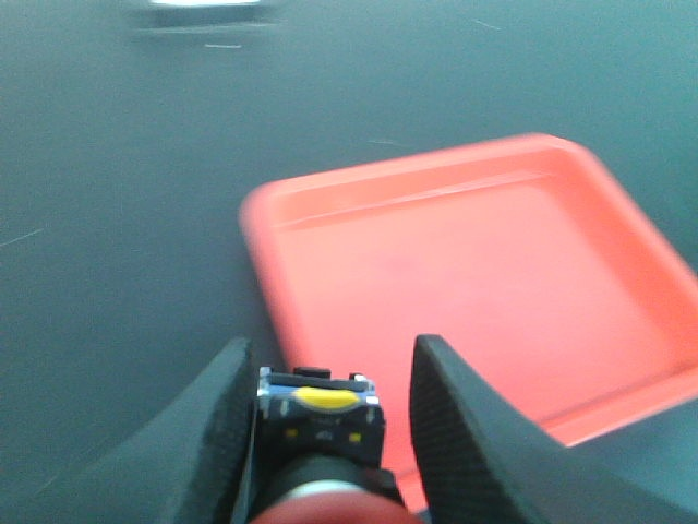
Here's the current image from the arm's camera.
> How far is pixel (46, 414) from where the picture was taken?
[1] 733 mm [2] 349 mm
2
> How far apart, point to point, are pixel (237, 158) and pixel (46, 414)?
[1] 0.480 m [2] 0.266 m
2
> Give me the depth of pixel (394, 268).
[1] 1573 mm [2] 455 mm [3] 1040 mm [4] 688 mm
2
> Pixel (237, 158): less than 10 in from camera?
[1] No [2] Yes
1
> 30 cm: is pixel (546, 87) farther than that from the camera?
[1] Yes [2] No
1
